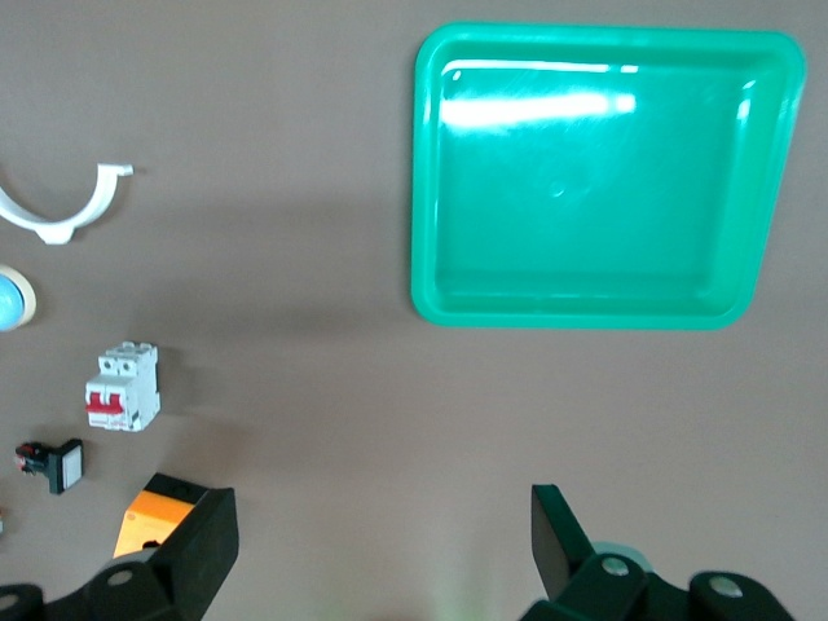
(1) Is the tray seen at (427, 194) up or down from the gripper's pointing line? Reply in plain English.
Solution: In the end effector's frame, pointing straight at the tray seen at (427, 194) requires the gripper to move up.
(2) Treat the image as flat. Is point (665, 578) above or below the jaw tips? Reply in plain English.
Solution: Point (665, 578) appears below the jaw tips in the image.
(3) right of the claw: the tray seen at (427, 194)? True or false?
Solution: True
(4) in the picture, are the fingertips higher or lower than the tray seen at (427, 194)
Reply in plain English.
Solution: In the picture, the fingertips appear lower than the tray seen at (427, 194).
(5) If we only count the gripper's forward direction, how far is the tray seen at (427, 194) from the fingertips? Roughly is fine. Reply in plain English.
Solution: In the gripper's forward direction, the gap from the tips to the tray seen at (427, 194) measures 30 cm.
